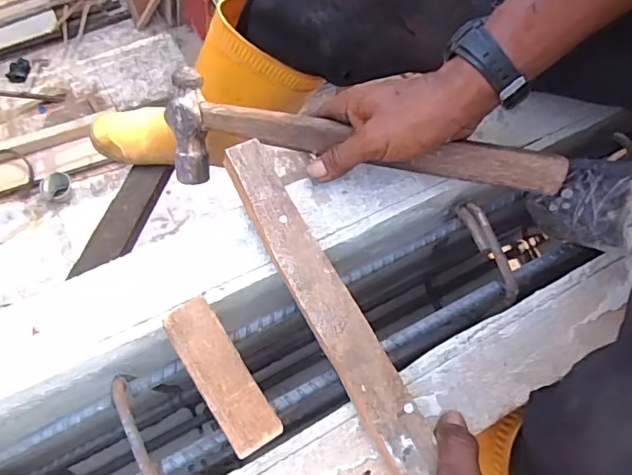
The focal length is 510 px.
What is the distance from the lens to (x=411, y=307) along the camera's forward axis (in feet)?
2.059

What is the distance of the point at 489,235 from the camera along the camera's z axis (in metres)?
0.402

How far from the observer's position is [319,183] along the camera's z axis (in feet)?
1.350

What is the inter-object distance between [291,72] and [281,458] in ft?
1.412

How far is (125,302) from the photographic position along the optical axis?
359 mm

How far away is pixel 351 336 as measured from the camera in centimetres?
34.3

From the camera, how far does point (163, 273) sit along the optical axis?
37.2cm

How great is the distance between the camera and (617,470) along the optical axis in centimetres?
23.7

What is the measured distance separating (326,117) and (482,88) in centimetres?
12.3

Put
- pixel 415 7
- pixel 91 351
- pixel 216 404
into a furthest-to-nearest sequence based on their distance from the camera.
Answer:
pixel 415 7 > pixel 91 351 > pixel 216 404

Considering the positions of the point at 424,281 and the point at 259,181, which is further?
the point at 424,281

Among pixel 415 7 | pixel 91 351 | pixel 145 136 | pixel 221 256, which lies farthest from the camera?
pixel 145 136

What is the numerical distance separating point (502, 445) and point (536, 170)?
0.665 feet

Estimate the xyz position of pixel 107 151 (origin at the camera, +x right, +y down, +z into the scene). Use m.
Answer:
(-0.341, -0.141, 0.820)

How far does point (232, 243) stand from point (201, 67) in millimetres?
341

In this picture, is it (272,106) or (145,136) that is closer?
(272,106)

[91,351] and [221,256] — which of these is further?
[221,256]

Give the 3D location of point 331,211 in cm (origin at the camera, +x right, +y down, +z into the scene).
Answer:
(1.2, -2.0, 40.4)

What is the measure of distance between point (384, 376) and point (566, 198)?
18.9 centimetres

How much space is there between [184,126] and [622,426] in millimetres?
369

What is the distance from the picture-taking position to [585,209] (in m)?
0.371

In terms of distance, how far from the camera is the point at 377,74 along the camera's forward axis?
541mm

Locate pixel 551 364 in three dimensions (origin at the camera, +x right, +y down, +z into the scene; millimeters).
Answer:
(164, 89, 359)
